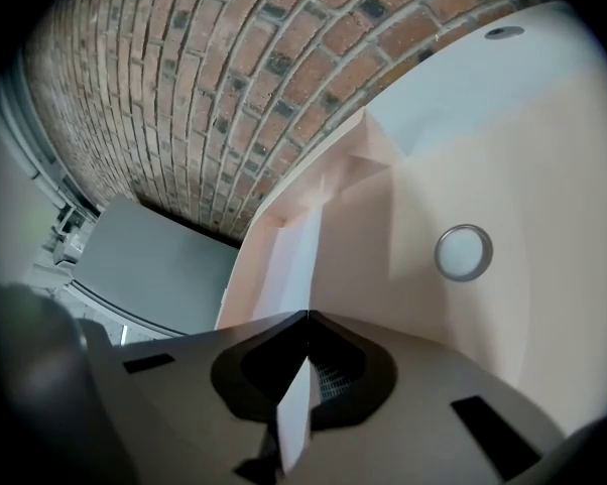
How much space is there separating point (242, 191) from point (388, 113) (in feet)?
1.535

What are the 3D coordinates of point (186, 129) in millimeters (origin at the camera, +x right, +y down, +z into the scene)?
(-313, -295, 293)

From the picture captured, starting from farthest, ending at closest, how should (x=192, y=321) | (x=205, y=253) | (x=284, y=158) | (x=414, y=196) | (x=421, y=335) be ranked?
(x=205, y=253) → (x=192, y=321) → (x=284, y=158) → (x=414, y=196) → (x=421, y=335)

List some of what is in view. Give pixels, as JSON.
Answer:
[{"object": "sheet", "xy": [294, 273]}, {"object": "round snap button", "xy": [464, 252]}, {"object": "folder pocket", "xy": [273, 236]}]

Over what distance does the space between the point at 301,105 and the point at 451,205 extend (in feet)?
1.014

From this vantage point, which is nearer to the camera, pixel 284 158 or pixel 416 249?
pixel 416 249

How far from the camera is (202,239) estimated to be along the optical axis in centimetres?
71.9

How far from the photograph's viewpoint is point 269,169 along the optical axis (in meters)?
0.394

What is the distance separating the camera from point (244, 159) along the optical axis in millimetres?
374

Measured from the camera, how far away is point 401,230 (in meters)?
0.089

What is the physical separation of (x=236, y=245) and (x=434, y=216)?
94.7 centimetres

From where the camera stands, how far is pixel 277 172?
39.9 cm

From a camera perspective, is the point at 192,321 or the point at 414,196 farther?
the point at 192,321

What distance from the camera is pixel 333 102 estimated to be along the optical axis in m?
0.220

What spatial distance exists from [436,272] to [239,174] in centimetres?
49.9

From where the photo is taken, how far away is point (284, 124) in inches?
10.85

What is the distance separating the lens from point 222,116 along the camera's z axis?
0.266 meters

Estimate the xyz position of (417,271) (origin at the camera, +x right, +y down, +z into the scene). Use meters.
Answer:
(0.063, 0.016, 0.071)
